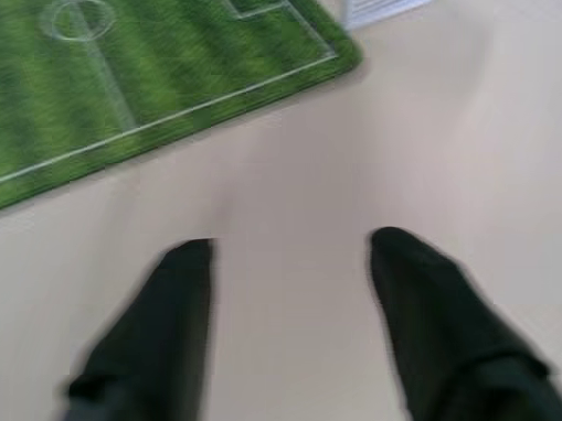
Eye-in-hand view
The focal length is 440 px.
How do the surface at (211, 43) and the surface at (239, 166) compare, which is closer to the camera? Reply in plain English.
Pretty sure it's the surface at (239, 166).

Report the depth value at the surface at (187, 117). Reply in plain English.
Approximately 0.206 m.

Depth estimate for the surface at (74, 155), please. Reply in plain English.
0.191 m from the camera.

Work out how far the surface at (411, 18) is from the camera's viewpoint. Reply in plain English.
It's about 0.249 m away.

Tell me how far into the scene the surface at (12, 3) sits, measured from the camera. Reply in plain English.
0.254 m.

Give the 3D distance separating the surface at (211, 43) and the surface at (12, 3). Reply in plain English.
Estimated: 0.125 m.

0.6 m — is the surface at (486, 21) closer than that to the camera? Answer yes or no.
Yes

